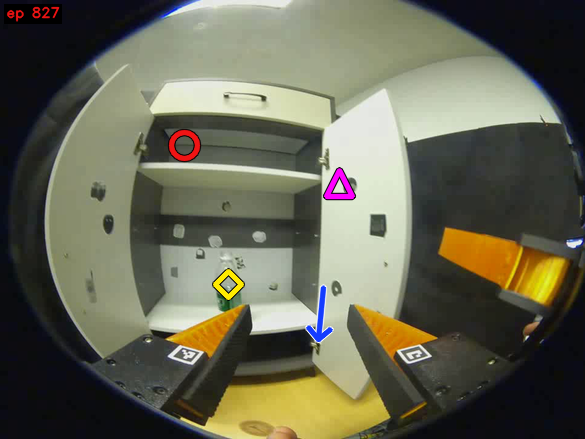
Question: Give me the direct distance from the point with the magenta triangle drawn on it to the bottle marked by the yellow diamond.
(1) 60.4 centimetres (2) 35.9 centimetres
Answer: 2

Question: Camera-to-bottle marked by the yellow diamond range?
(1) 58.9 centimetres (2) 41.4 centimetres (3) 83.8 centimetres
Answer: 2

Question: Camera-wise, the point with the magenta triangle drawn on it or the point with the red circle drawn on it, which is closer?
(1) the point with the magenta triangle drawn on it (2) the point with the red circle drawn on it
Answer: 1

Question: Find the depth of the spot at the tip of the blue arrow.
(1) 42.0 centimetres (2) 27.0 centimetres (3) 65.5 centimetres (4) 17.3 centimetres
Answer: 1

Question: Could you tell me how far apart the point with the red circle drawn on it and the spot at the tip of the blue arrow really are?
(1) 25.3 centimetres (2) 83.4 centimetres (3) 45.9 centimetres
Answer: 2

